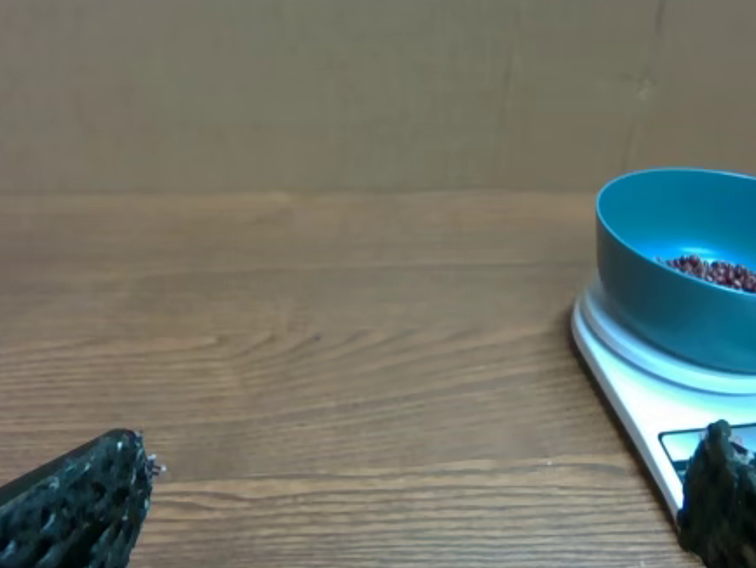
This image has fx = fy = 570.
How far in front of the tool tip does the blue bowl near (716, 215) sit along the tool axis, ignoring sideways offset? 0.311 metres
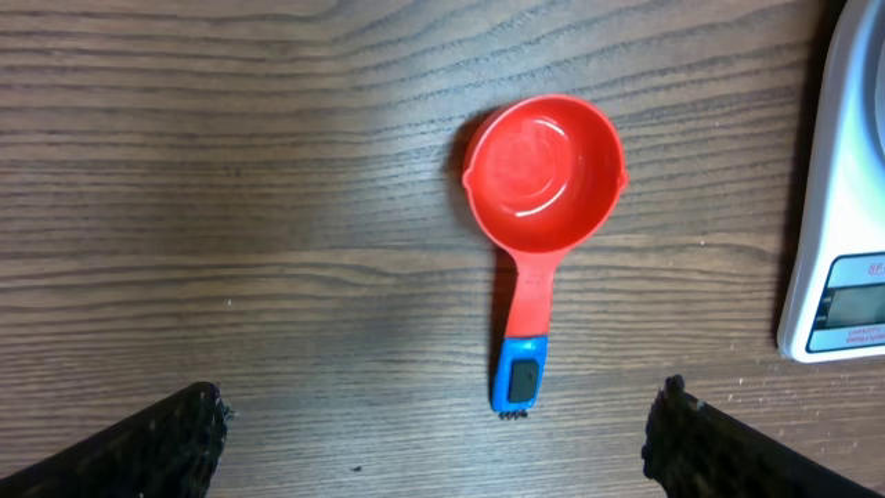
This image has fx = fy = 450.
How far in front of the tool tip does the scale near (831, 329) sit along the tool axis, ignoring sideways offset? 0.118 metres
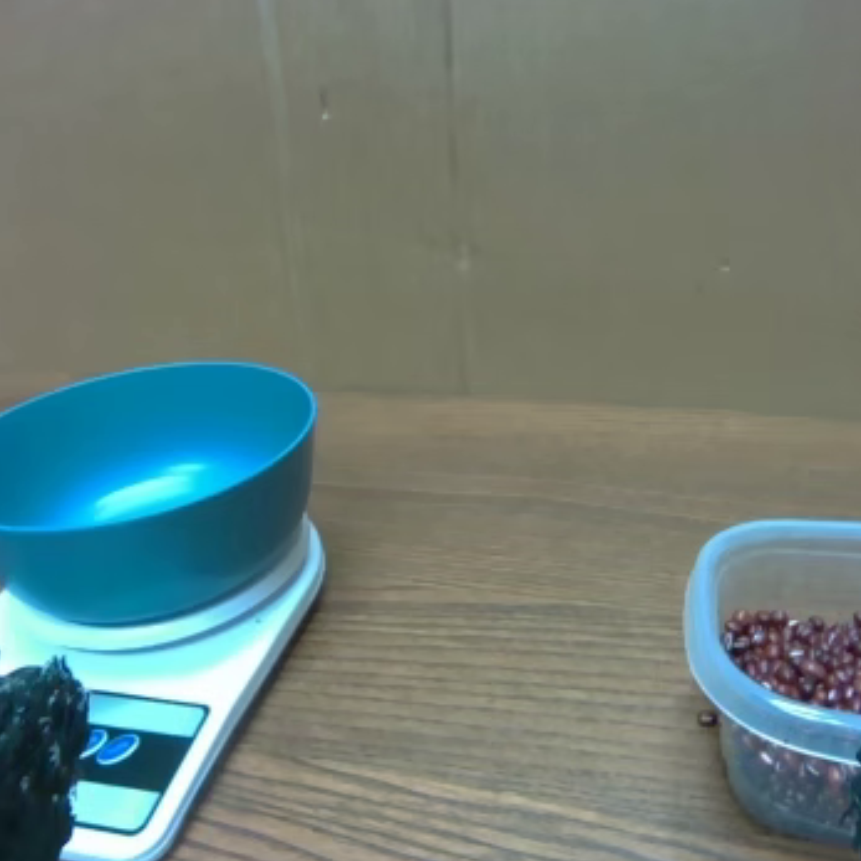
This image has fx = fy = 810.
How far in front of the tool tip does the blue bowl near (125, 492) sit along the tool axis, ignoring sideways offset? 0.309 metres
